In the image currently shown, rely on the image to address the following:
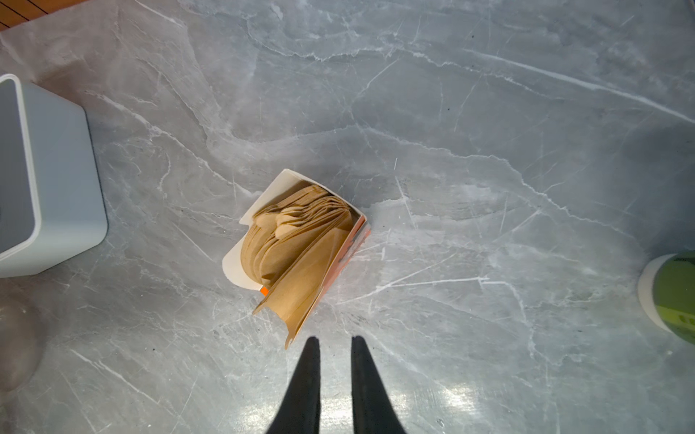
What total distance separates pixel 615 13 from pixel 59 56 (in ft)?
2.12

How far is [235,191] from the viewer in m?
0.27

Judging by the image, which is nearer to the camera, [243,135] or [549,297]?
[549,297]

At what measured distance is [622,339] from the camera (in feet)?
0.65

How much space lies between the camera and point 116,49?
0.32m

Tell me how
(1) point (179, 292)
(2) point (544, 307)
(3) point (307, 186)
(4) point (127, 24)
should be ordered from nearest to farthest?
(3) point (307, 186) → (2) point (544, 307) → (1) point (179, 292) → (4) point (127, 24)

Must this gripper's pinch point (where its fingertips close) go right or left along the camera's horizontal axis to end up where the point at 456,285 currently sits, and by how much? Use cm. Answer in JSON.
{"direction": "right", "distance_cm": 10.8}

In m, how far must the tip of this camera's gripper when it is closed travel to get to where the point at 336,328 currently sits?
0.15

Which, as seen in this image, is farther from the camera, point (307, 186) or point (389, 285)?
point (389, 285)

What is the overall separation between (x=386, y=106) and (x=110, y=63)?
1.173 ft

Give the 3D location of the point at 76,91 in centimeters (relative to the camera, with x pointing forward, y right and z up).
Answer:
(31.7, -34.2, 14.5)

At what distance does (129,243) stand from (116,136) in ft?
0.42

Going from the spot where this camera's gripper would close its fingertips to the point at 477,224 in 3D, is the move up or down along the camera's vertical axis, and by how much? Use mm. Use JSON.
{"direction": "up", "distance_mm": 38}

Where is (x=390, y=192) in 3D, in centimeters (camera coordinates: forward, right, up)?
(24.0, 5.0, 1.5)

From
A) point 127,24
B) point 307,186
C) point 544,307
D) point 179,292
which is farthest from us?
point 127,24

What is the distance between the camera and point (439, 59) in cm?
24.8

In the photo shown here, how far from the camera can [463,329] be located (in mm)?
216

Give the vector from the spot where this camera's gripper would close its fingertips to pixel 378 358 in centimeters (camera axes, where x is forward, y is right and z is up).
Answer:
(13.0, 3.7, -7.8)

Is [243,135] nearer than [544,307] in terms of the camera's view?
No

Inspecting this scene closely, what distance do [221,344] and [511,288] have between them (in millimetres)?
281

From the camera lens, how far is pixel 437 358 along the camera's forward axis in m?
0.22

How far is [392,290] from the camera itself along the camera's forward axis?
0.23m

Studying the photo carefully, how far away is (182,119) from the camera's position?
0.29 meters

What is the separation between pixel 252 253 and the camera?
17.5 centimetres

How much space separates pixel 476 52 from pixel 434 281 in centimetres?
21.6

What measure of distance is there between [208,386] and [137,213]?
19.5 centimetres

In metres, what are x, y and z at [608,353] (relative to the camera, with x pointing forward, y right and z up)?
(0.198, 0.219, -0.109)
